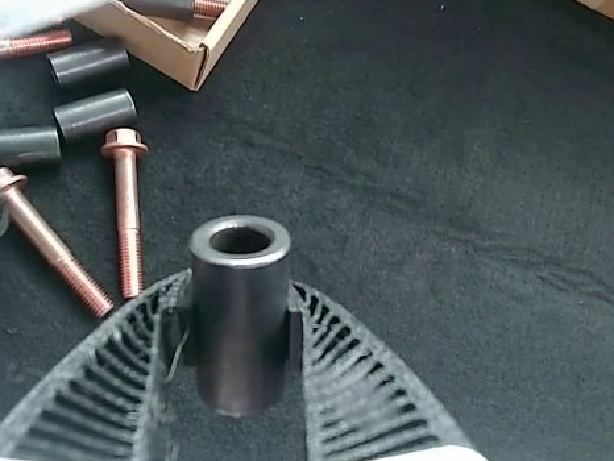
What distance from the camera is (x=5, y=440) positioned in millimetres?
84

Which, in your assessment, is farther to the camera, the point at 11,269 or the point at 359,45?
the point at 359,45

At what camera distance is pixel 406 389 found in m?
0.100

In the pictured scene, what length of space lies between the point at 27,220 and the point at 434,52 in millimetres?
263

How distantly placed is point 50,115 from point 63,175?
0.110 feet

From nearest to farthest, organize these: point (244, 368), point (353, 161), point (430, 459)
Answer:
point (430, 459) → point (244, 368) → point (353, 161)

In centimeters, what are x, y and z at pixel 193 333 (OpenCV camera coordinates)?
(-2.4, 2.2, 12.6)

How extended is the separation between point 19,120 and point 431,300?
0.757 ft

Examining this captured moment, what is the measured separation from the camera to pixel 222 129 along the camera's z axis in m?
0.319

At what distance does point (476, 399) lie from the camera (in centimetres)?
31.4

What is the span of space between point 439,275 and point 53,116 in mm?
218

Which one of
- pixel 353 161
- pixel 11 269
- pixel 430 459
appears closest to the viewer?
pixel 430 459

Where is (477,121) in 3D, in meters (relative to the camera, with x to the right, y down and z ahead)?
(0.104, -0.067, 0.375)

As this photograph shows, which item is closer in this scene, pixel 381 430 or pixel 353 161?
pixel 381 430

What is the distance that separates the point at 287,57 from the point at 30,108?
0.146 meters

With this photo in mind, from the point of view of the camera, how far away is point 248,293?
117 millimetres

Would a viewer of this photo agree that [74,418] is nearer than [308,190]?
Yes

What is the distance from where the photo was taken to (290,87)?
1.119 feet

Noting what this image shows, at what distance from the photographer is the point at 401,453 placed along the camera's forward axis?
9.0 centimetres

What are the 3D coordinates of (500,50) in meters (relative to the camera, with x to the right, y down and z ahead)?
(0.126, -0.118, 0.400)

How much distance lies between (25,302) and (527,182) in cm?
28.6

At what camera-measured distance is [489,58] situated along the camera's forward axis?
0.395 m

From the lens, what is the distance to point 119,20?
0.293 meters
